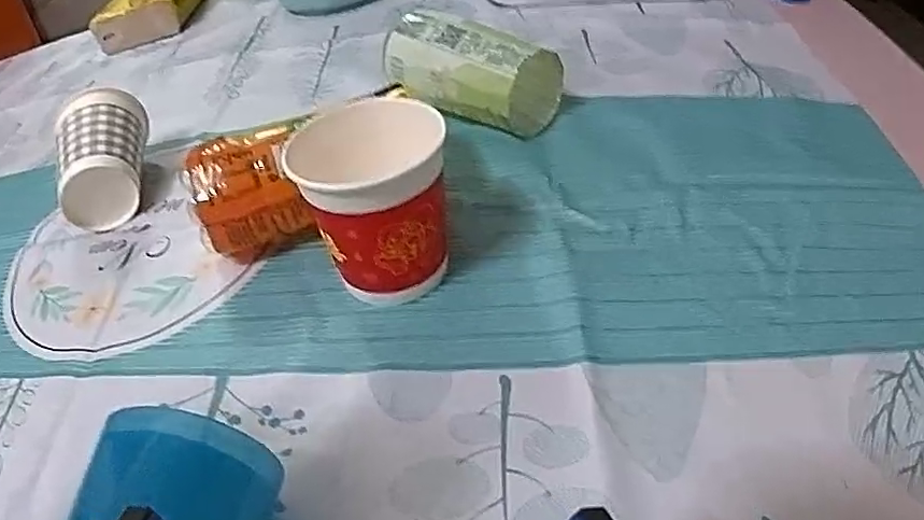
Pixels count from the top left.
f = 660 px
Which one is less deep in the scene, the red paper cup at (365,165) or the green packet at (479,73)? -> the red paper cup
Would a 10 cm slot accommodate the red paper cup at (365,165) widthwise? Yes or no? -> yes
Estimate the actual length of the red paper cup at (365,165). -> Approximately 9.4 cm.
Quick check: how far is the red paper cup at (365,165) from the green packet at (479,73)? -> They're about 12.9 cm apart.
